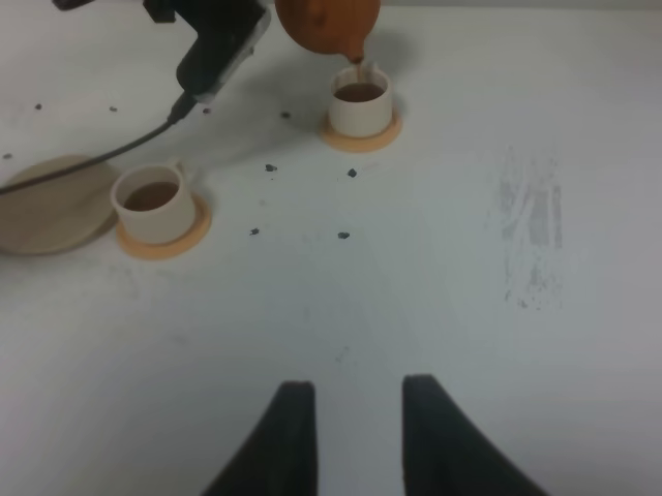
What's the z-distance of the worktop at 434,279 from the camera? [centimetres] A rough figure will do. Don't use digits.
thirty-seven centimetres

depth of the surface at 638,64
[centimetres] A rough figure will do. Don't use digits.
fifty-two centimetres

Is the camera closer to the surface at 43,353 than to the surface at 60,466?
no

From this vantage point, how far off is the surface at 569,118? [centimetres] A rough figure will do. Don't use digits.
forty-eight centimetres

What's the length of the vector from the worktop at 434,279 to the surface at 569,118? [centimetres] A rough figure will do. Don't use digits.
twenty centimetres

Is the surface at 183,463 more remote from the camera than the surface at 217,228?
no

